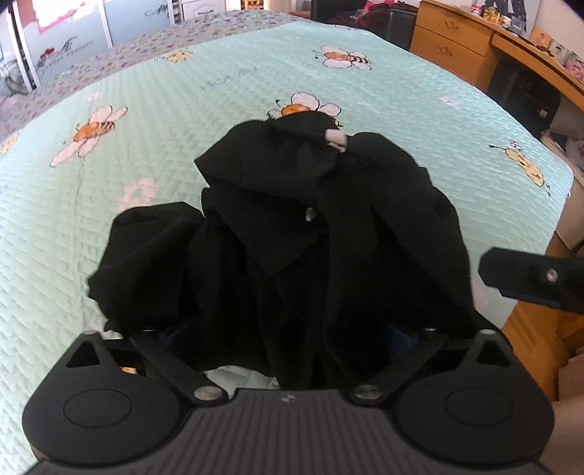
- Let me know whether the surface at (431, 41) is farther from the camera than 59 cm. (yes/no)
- yes
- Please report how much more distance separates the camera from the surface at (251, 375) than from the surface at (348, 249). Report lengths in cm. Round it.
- 6 cm
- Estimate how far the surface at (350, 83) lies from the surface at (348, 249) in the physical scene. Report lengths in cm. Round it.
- 44 cm
